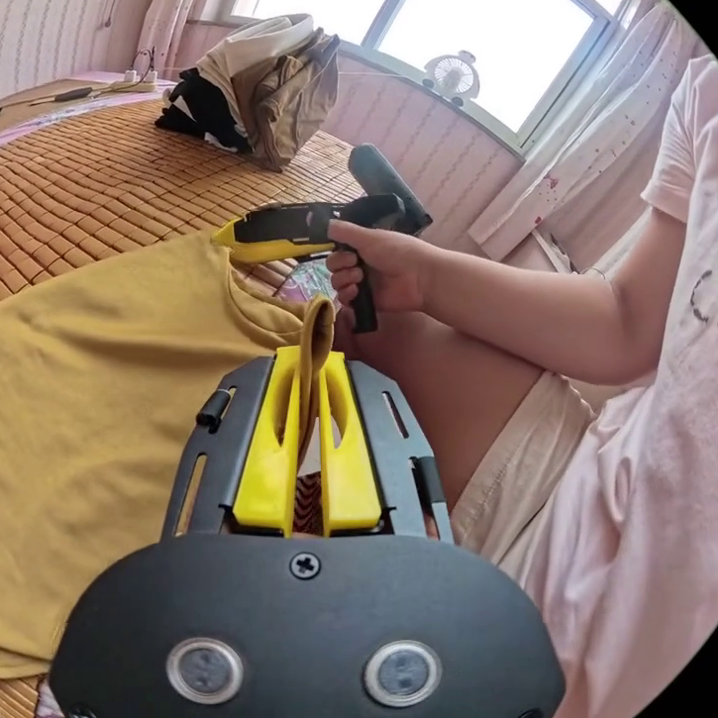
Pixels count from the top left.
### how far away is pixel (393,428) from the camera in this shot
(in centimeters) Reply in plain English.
In this image, the depth of pixel (393,428) is roughly 8.7 centimeters.

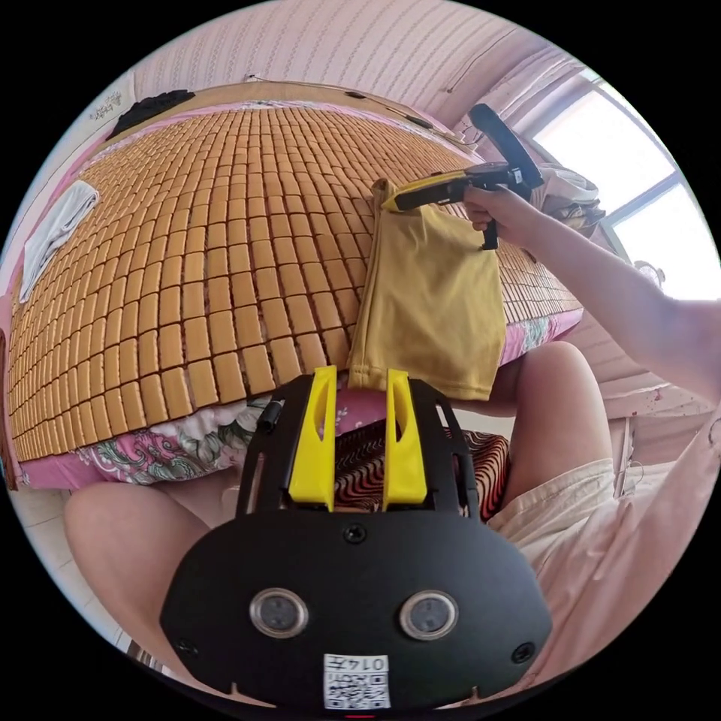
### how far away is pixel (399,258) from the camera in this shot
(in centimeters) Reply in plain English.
In this image, the depth of pixel (399,258) is roughly 25.9 centimeters.

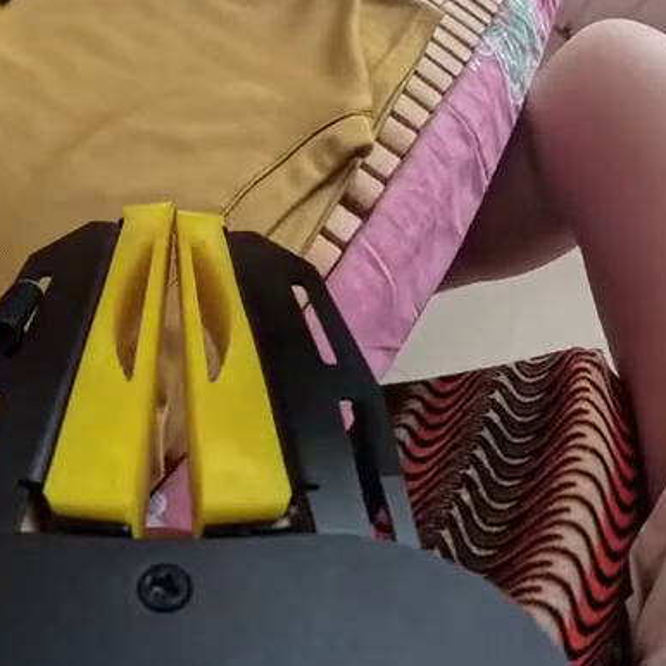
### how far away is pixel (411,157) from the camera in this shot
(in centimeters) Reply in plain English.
In this image, the depth of pixel (411,157) is roughly 29.5 centimeters.

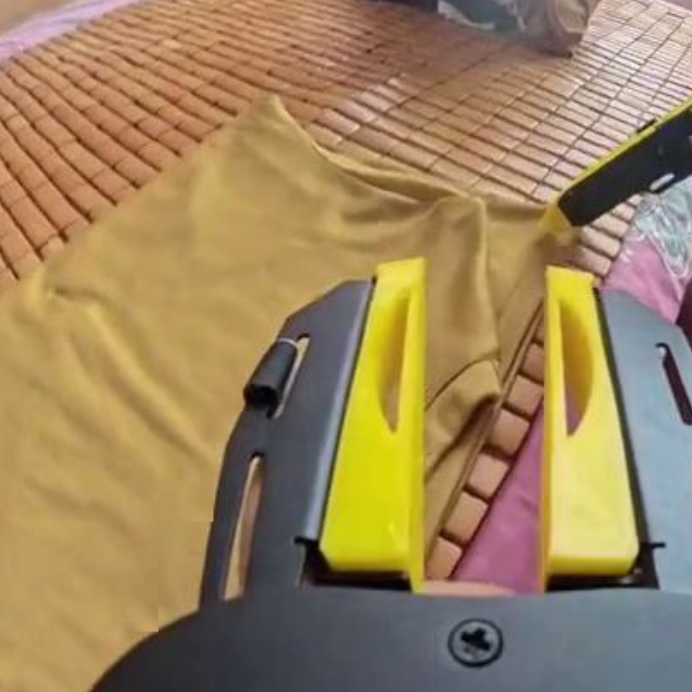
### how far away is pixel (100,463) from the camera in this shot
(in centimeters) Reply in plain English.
In this image, the depth of pixel (100,463) is roughly 26.7 centimeters.

